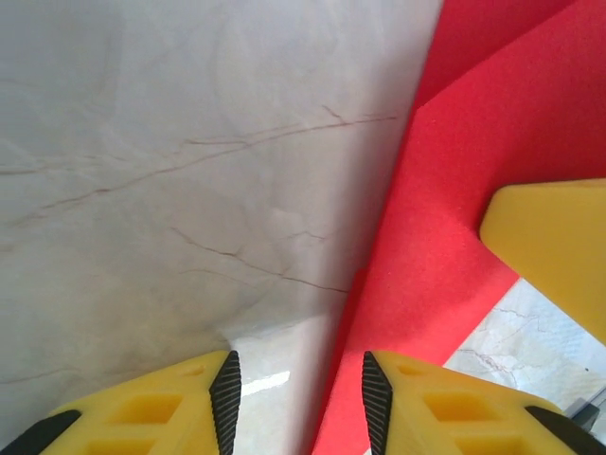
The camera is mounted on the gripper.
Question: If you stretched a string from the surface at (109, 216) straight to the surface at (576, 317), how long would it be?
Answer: 93 millimetres

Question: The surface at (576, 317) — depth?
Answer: 75 millimetres

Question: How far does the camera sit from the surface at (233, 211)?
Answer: 80 millimetres

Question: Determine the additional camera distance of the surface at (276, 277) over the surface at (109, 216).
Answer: 27 millimetres

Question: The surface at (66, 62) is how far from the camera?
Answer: 55 millimetres

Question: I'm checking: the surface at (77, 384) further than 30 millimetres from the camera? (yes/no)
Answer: yes

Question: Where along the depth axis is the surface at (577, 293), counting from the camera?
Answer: 74 millimetres

